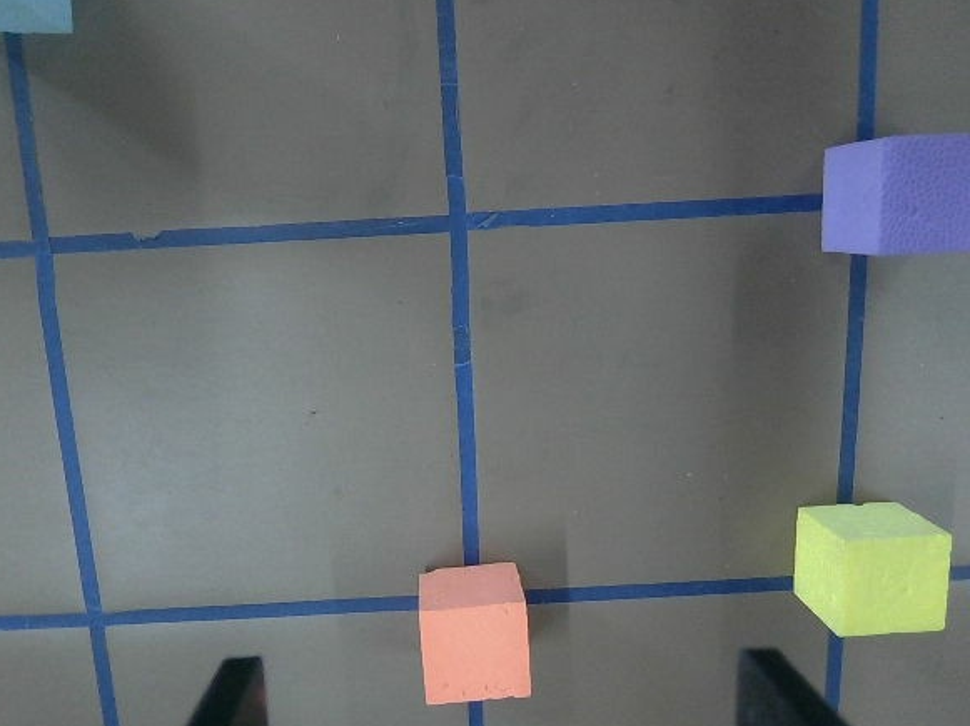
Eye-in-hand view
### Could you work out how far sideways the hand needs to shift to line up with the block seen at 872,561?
right: 225 millimetres

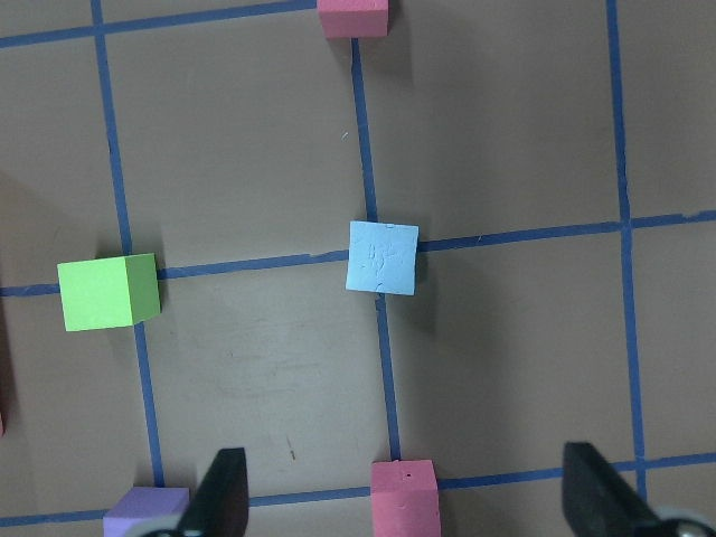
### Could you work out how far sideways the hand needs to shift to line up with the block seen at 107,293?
left: 234 millimetres

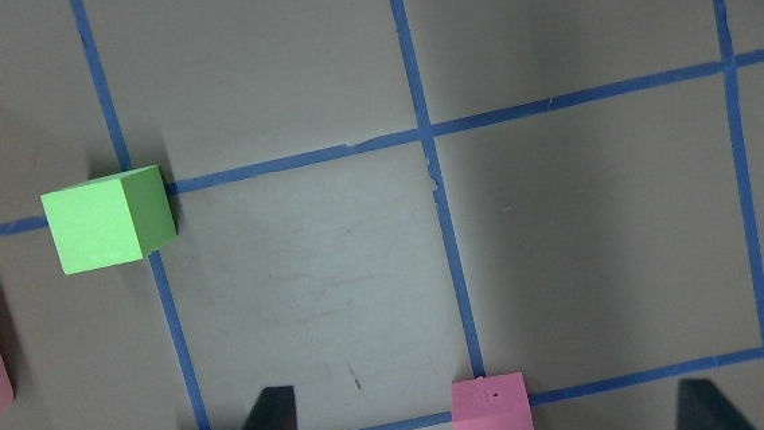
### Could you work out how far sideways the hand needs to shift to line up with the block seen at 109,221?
left: 246 millimetres

